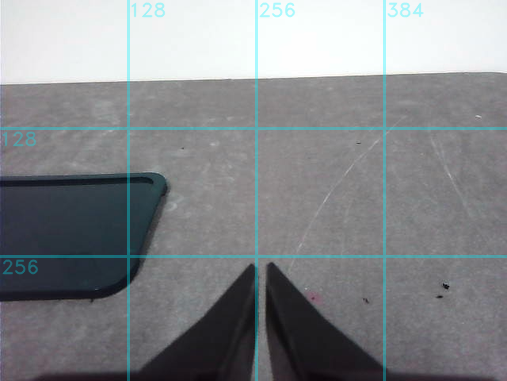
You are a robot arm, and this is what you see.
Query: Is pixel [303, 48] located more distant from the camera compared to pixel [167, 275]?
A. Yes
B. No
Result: A. Yes
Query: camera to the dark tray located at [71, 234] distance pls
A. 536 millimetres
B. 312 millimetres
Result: B. 312 millimetres
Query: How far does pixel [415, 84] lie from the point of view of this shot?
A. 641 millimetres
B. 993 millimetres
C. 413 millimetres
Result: A. 641 millimetres
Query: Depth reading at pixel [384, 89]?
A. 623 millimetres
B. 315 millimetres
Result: A. 623 millimetres
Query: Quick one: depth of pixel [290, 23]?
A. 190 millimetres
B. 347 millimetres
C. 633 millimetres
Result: C. 633 millimetres
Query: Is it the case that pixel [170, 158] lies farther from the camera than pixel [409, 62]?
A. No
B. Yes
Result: A. No
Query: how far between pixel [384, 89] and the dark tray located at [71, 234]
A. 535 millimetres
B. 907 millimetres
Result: A. 535 millimetres
